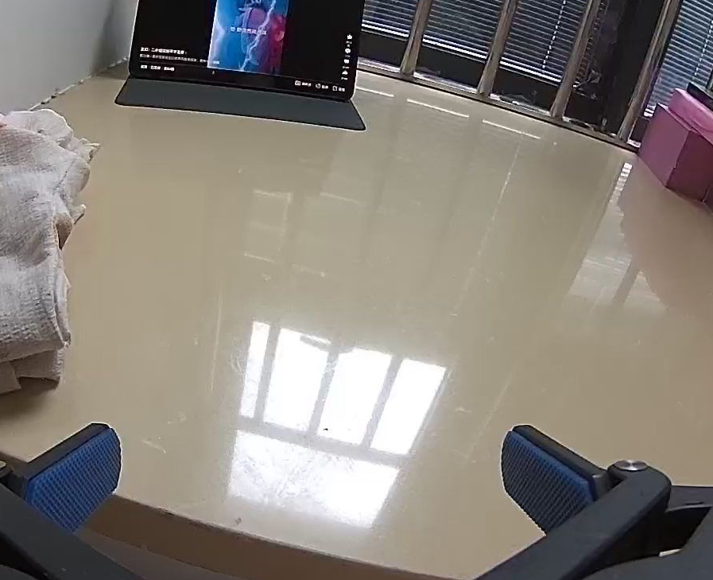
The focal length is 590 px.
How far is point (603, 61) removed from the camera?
0.923 meters

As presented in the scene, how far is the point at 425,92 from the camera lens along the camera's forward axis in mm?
860

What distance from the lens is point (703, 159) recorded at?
2.500ft

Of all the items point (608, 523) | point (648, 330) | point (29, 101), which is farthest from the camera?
point (29, 101)

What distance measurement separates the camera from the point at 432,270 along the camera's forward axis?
44.7 centimetres

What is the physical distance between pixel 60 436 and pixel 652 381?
1.259 feet

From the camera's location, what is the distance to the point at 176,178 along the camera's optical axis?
0.475 meters

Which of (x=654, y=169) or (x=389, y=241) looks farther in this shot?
(x=654, y=169)

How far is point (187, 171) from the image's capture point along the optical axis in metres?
0.490

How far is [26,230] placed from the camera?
29.2cm

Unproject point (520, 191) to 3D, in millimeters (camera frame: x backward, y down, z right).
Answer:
(-625, -106, 179)

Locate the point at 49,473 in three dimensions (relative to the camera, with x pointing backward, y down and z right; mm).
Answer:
(-96, 35, -56)

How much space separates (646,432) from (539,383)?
0.268 feet

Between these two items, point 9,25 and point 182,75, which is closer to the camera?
point 9,25

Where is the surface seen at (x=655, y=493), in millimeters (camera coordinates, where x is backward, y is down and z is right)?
(-84, 33, 49)

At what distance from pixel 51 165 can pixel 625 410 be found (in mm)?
410

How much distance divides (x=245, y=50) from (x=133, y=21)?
0.181m

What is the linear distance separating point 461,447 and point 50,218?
256mm

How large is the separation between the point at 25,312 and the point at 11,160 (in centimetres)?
14.2

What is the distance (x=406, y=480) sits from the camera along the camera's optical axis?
0.281 metres

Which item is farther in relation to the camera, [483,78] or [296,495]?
[483,78]

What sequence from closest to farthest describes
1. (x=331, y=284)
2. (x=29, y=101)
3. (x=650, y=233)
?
(x=331, y=284) → (x=29, y=101) → (x=650, y=233)

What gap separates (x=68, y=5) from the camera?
537mm
